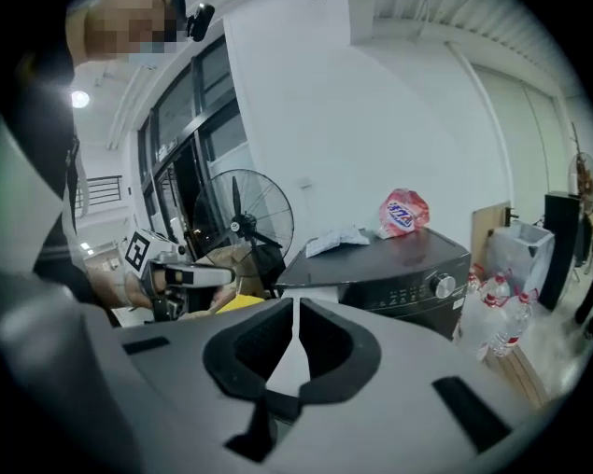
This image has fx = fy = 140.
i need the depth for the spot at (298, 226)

About 1164 millimeters.

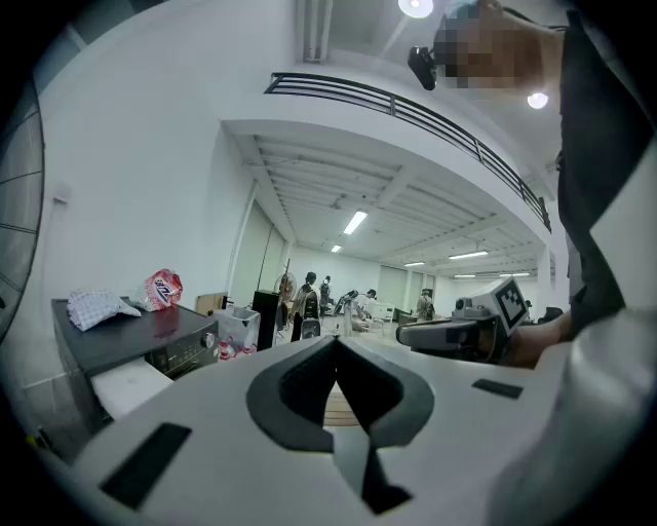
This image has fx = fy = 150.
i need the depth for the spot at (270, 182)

About 2511 millimeters.

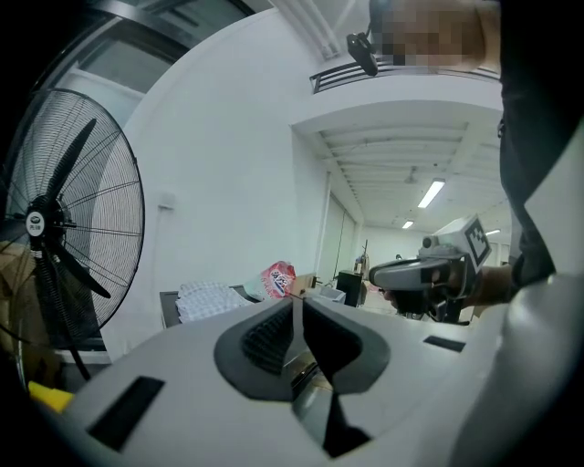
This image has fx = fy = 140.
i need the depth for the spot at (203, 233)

About 757 millimeters.

